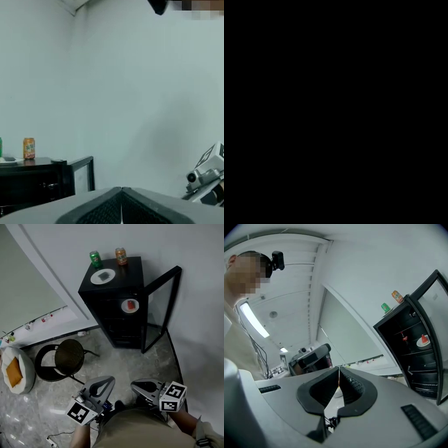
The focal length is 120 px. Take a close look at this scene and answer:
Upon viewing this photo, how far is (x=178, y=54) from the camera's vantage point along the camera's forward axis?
651 mm

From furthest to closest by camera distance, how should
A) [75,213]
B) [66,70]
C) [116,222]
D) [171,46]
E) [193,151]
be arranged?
[66,70]
[171,46]
[193,151]
[116,222]
[75,213]

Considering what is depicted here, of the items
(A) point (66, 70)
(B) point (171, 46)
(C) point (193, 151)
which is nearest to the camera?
(C) point (193, 151)

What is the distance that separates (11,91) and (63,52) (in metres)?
0.612

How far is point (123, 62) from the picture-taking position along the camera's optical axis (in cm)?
83.9

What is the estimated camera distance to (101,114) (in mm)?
845

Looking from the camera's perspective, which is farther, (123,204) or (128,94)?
(128,94)

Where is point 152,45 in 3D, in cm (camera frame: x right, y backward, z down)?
(25.7, -75.2, -44.3)

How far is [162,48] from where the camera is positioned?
2.342ft

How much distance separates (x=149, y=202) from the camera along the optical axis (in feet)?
0.224

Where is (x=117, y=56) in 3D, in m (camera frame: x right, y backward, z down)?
(0.036, -0.877, -0.409)

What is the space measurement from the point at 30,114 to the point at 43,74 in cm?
34.1

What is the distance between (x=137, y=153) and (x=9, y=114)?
0.846 meters

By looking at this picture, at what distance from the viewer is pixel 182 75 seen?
0.619 metres

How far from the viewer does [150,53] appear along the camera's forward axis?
747mm

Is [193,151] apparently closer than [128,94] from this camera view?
Yes

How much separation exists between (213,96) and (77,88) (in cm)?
94.3

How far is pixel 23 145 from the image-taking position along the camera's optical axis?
56.3 cm

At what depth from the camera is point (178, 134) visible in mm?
569

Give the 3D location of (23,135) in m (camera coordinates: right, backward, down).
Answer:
(-0.597, -0.724, 0.145)

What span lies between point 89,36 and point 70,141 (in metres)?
0.974

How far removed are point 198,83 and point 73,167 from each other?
728 mm
